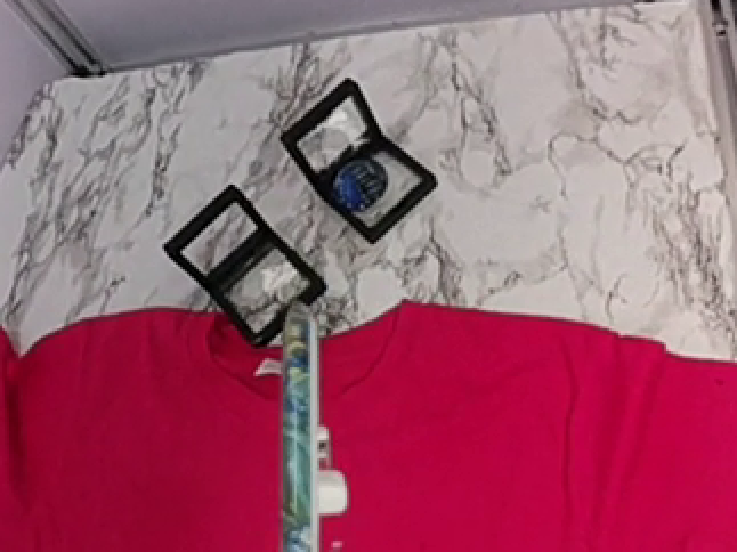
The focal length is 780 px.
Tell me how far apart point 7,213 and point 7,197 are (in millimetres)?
23

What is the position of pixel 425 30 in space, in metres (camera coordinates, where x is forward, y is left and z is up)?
(0.658, -0.052, 0.214)

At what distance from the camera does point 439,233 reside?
1.835 feet

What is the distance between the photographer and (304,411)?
0.289 feet

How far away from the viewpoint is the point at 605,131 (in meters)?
0.55

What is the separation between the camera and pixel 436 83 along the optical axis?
626 mm

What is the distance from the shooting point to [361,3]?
29.21 inches

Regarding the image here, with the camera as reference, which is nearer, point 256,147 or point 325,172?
point 325,172

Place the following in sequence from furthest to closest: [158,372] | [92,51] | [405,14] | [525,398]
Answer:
1. [92,51]
2. [405,14]
3. [158,372]
4. [525,398]

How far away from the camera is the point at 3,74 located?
0.77 meters

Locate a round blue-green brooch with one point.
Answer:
(302, 455)

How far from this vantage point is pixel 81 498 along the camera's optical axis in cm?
54.5

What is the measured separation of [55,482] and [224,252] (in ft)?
0.75

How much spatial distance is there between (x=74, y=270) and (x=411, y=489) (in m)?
0.37

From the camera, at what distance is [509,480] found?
0.46 meters

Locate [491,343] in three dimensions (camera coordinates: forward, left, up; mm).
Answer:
(505, -80, -44)

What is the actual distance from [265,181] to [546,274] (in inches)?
9.86

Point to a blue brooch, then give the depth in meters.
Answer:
(359,185), 0.588 meters

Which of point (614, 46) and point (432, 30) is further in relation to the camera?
point (432, 30)
